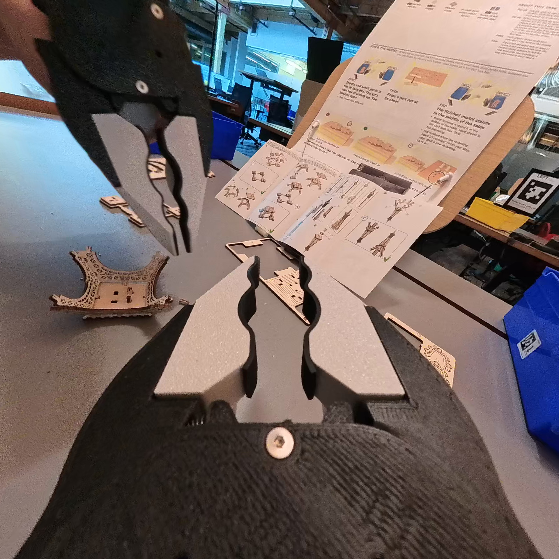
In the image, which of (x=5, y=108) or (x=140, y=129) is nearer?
(x=140, y=129)

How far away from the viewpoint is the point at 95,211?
0.302 metres

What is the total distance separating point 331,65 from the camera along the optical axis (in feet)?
5.333

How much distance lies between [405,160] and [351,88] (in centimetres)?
18.9

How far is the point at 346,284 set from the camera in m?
0.307

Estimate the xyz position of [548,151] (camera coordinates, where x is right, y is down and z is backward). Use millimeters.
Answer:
(4776, -2278, -4166)

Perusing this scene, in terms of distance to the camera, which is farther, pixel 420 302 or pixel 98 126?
pixel 420 302

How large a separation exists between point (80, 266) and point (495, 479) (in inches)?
10.55

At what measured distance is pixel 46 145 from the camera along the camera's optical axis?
41.5cm

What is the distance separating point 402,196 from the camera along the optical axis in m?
0.341

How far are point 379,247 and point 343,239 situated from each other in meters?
0.050

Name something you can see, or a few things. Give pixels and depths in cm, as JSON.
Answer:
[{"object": "blue bin", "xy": [538, 348], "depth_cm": 28.4}, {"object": "open instruction booklet", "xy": [317, 211], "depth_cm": 37.0}]

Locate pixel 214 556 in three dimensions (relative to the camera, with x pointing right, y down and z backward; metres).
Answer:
(-0.010, 0.043, -0.037)

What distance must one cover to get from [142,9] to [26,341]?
0.221 m

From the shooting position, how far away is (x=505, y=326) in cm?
39.2

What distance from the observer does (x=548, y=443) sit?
8.57 inches

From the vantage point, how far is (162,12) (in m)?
0.142

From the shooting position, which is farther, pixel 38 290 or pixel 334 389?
pixel 38 290
